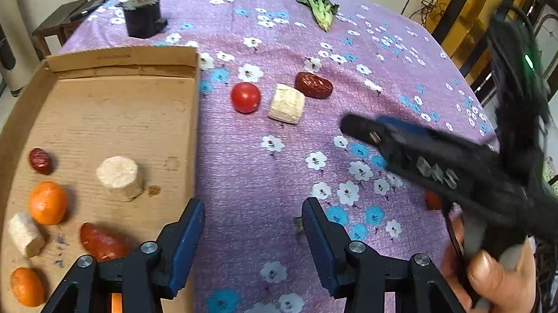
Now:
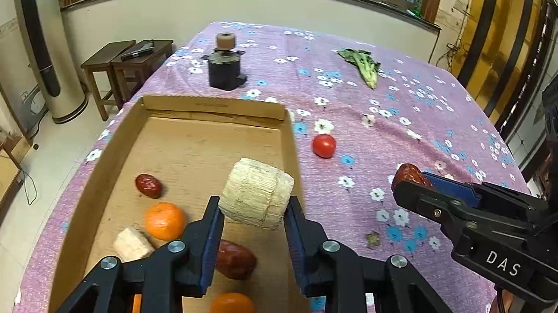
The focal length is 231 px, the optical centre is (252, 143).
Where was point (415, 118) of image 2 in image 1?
[377, 67]
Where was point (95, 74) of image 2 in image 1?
[47, 39]
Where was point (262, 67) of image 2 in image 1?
[194, 9]
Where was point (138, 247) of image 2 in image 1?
[23, 235]
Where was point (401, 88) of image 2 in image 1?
[363, 34]
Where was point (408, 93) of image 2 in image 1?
[371, 40]
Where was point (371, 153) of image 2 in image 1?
[312, 105]
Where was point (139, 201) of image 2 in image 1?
[34, 180]
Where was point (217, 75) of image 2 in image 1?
[133, 22]
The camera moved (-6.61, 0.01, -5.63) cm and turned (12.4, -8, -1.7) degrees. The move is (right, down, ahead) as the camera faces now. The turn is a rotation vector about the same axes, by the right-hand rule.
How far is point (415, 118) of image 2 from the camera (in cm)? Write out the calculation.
In image 1: (377, 67)
Lens distortion: too large to triangulate
Depth ≈ 36.9 cm
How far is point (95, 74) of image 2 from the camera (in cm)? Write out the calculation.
In image 1: (47, 39)
Lens distortion: too large to triangulate
Depth ≈ 135.3 cm
